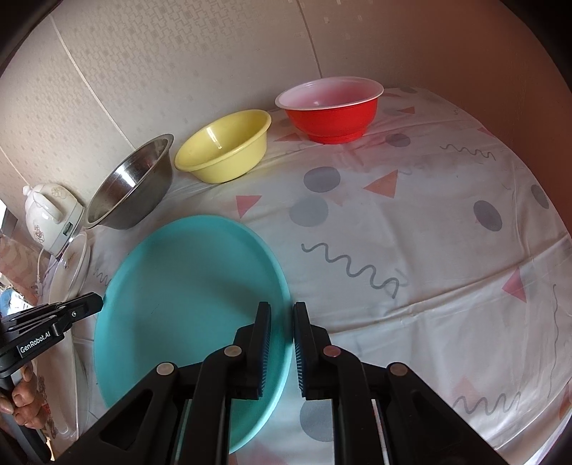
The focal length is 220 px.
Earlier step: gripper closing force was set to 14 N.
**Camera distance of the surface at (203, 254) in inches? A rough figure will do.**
7

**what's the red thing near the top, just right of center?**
It's a red bowl with a pale pinkish inside.

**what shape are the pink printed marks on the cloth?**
They're triangles.

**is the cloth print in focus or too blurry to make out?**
It's in focus, and the printed shapes are easy to make out.

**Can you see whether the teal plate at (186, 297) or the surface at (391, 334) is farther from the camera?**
teal plate at (186, 297)

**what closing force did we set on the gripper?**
The closing force was set to 14 N.

